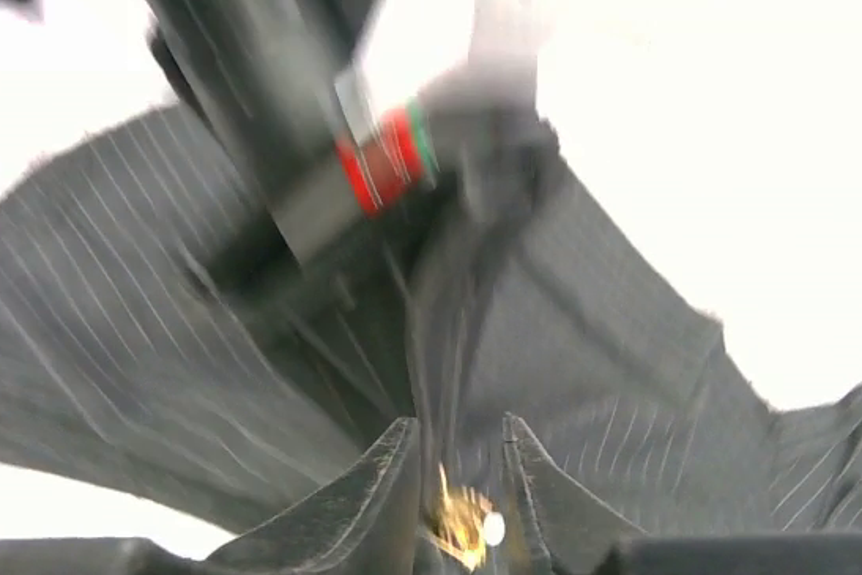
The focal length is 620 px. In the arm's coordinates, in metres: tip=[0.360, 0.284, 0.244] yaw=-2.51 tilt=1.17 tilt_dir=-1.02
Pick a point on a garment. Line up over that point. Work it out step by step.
Garment: pixel (128, 383)
Where the gripper would land: (440, 456)
Gap right in the picture ≈ -0.161 m
Gap up in the picture ≈ 0.062 m
Picture right, in the arm's axes = (cos(yaw), sin(yaw)) = (cos(-2.51), sin(-2.51)) = (-0.807, -0.590)
Picture up, in the arm's axes = (-sin(yaw), cos(yaw)) = (0.590, -0.807)
Move = gap right × picture right + gap up × picture up = -0.161 × (-0.807, -0.590) + 0.062 × (0.590, -0.807) = (0.167, 0.045) m
Goal = tip + move = (0.360, 0.284) + (0.167, 0.045) = (0.527, 0.329) m
Length of the move = √(0.167² + 0.045²) = 0.173 m
Lined up to begin with (within 0.02 m)? 0.173 ≥ 0.02, so no
